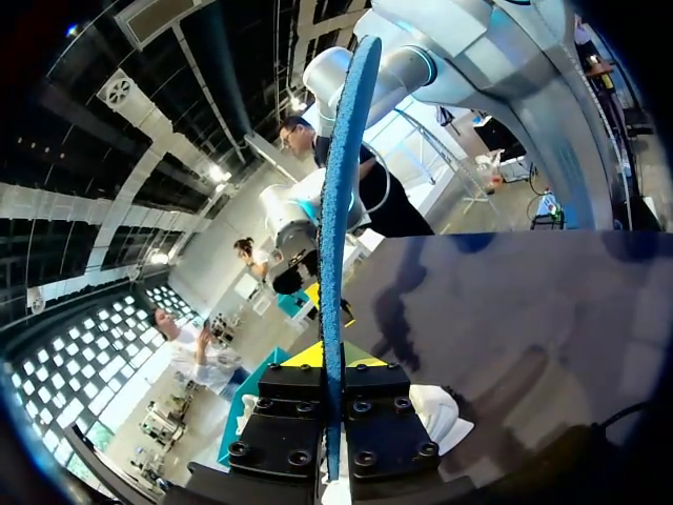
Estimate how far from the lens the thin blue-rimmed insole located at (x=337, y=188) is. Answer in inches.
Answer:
2.4 inches
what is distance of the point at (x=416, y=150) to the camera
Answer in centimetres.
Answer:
302.8 centimetres
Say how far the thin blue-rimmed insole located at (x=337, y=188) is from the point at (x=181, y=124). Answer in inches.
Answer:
258.4 inches
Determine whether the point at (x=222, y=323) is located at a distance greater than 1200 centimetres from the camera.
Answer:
no
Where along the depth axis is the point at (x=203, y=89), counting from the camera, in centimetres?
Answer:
352.7 centimetres
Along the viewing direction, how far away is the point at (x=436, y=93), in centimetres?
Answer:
43.0 centimetres
